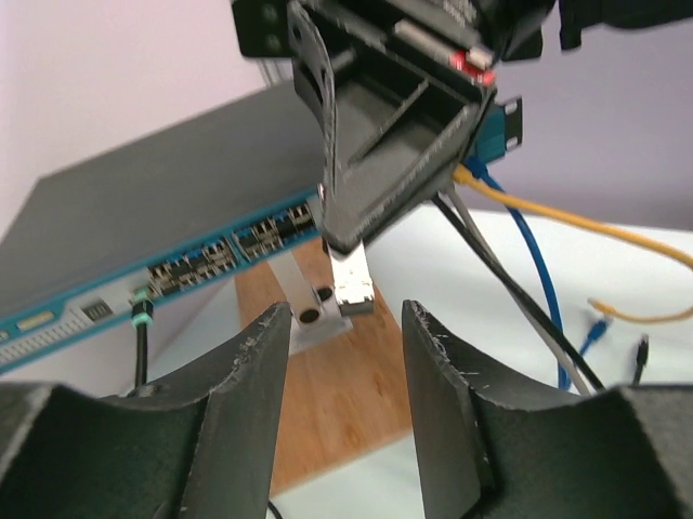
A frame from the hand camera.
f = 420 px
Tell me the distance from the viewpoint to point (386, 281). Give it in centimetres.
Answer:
66.1
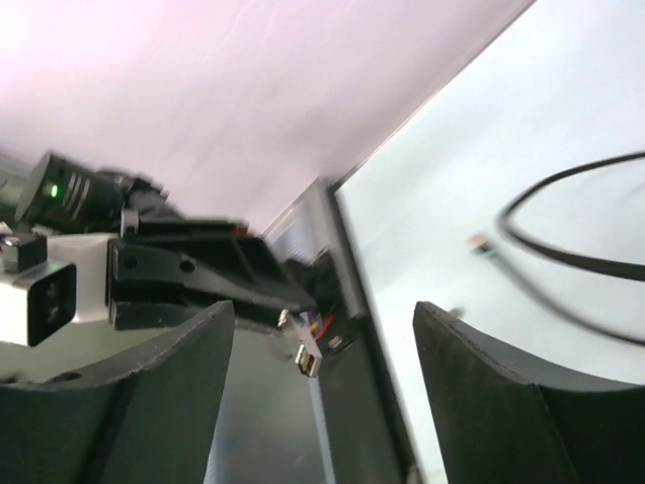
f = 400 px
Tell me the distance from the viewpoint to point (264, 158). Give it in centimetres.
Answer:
84.8
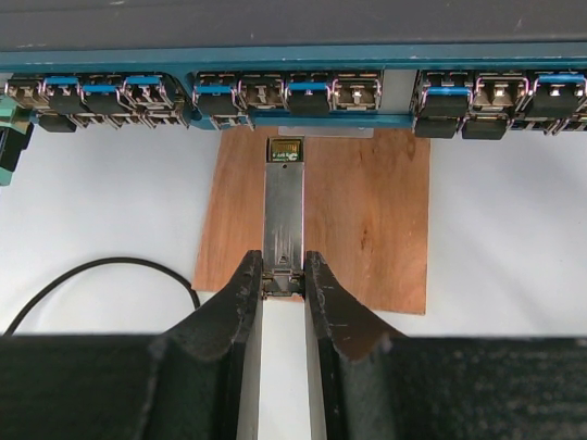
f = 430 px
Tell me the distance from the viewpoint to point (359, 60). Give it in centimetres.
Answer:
11.5
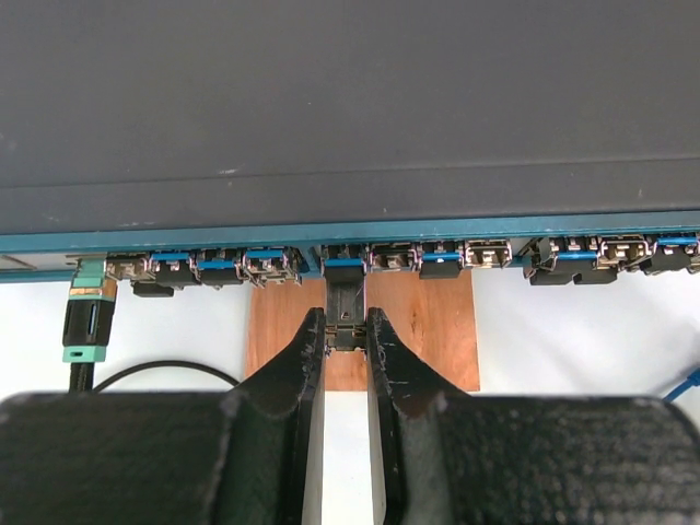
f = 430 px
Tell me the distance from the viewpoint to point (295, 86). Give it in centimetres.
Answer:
13.3
